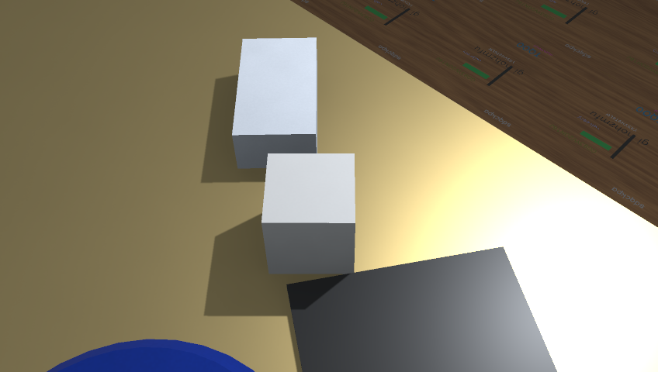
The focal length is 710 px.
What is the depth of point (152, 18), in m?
0.406
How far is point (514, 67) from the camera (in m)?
1.360
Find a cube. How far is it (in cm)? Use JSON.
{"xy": [309, 213], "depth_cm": 26.9}
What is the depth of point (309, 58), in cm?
34.7
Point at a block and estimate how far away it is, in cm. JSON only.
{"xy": [275, 100], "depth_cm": 32.8}
